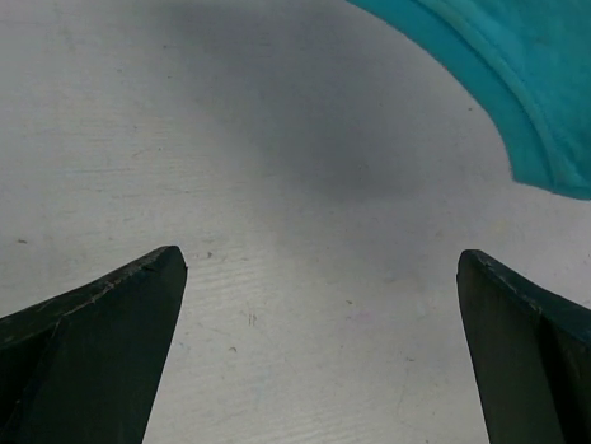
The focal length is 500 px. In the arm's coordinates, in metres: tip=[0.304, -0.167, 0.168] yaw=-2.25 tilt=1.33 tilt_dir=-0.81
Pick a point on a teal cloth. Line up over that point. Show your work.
Teal cloth: at (590, 14)
Where the gripper would land: (193, 332)
Error right in the picture ~ 0.114 m
Error up in the picture ~ 0.120 m
Picture right, in the arm's axes = (cos(yaw), sin(yaw)) = (cos(-2.25), sin(-2.25)) = (-0.628, -0.778)
Picture up, in the arm's axes = (-sin(yaw), cos(yaw)) = (0.778, -0.628)
Move = error right * picture right + error up * picture up = 0.114 * (-0.628, -0.778) + 0.120 * (0.778, -0.628) = (0.022, -0.164) m
New position = tip + move = (0.304, -0.167) + (0.022, -0.164) = (0.326, -0.331) m
Length of the move = sqrt(0.022**2 + (-0.164)**2) = 0.165 m
Lined up to begin with (within 0.02 m)? 0.165 >= 0.02, so no
